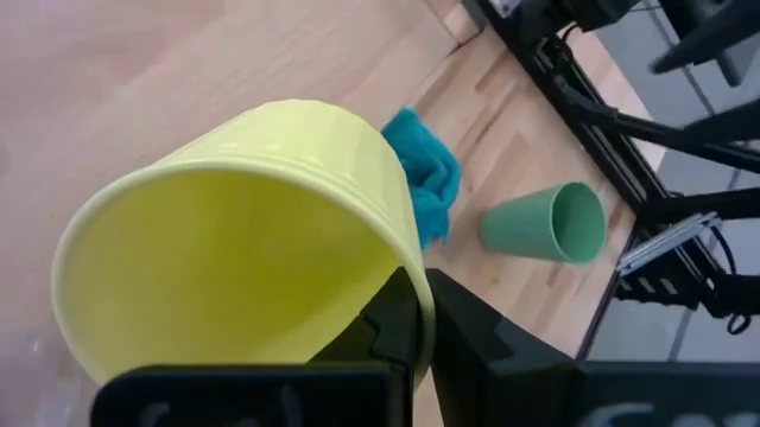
Query: What's your best estimate of how long the green cup @ <548, 225> is? Give it in inches. Use a full sentence.
Result: Measured along its longest side, the green cup @ <548, 225> is about 5 inches.
Query: Give your best guess for how wide the green cup @ <548, 225> is. Give it in inches. Use a full sentence.
Result: Width-wise, the green cup @ <548, 225> comes in at 3 inches.
Query: So how far is the teal cloth @ <429, 161> from the green cup @ <548, 225>? Give it in inches. Use a full sentence.
Result: The straight-line distance between the teal cloth @ <429, 161> and the green cup @ <548, 225> is 5 inches.
Query: what depth is the green cup @ <548, 225> at
Give it in inches. Use a full sentence.
Result: In this image, the depth of the green cup @ <548, 225> is roughly 15 inches.
